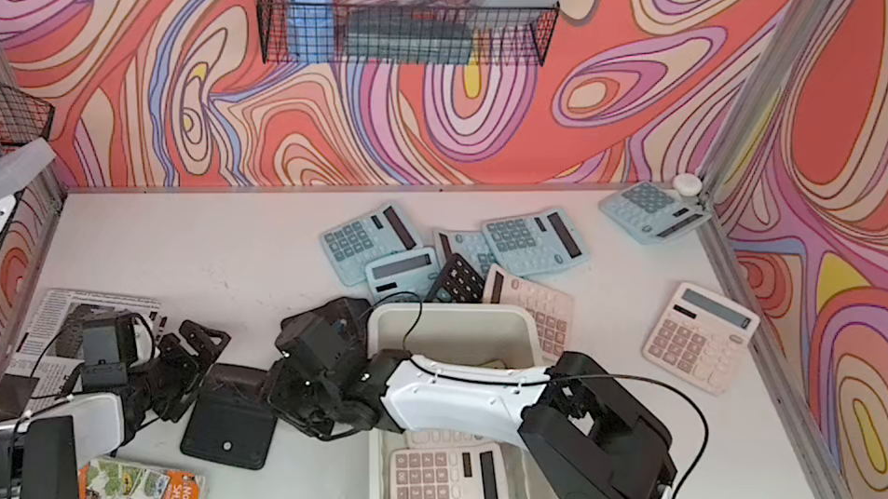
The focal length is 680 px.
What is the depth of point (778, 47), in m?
1.03
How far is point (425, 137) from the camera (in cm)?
118.7
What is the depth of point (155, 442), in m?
0.92
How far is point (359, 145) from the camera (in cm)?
120.1
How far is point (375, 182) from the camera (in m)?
1.26
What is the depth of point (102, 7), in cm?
99.1
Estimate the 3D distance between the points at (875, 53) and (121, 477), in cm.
107.2
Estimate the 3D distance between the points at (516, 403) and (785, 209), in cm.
74.8
